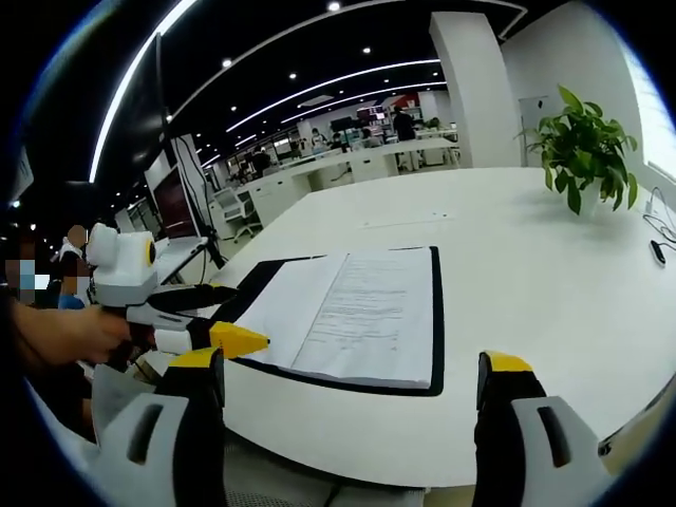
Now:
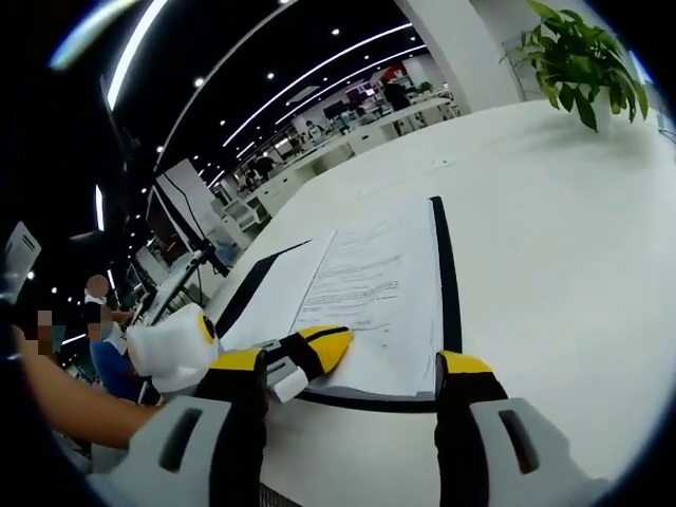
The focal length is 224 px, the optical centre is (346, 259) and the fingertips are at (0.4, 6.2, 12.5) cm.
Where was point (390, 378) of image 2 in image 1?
[400, 370]
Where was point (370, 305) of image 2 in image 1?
[380, 321]
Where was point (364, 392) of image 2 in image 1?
[379, 378]
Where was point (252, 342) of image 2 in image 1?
[267, 332]
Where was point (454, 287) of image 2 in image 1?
[442, 319]
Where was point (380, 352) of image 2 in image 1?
[390, 353]
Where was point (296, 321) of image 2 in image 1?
[315, 323]
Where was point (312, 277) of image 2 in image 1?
[327, 290]
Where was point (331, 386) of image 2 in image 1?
[348, 374]
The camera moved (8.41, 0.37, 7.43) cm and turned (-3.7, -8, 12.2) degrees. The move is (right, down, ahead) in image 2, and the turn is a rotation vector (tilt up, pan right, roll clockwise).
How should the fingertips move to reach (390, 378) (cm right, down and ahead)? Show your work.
Same point in image 1: (400, 370)
Lens distortion: too large to triangulate
Depth ≈ 15.5 cm
Right of the camera ≈ 3.4 cm
Down from the camera ≈ 9.4 cm
From the fingertips = (right, down, depth) - fingertips = (3.4, 9.4, 15.5) - (0.4, 6.2, 12.5) = (3.0, 3.2, 3.0) cm
Would the fingertips close on that exact spot? no
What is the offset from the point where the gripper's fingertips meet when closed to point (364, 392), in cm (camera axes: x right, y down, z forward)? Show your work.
Same point in image 1: (379, 378)
Lens distortion: too large to triangulate
Depth ≈ 15.7 cm
Right of the camera ≈ 1.5 cm
Down from the camera ≈ 10.8 cm
From the fingertips = (right, down, depth) - fingertips = (1.5, 10.8, 15.7) - (0.4, 6.2, 12.5) = (1.1, 4.6, 3.2) cm
Would the fingertips close on that exact spot? no
